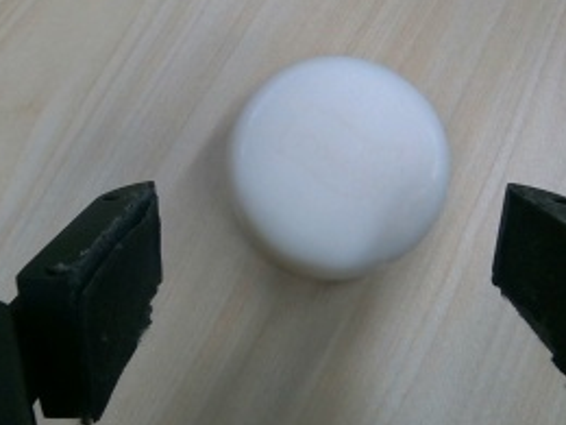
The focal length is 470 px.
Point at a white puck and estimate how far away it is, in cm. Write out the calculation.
Position in the image: (340, 166)
Edge pixels: (259, 88), (415, 244)
Apparent size = √((415 - 259)² + (244 - 88)²) = 221 px
Physical size ≈ 6.1 cm
Depth = focal length · physical size / apparent size = 470 · 6.1 / 221 = 13.0 cm
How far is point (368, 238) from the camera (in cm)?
12.7
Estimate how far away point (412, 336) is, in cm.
15.7
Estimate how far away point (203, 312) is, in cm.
15.6
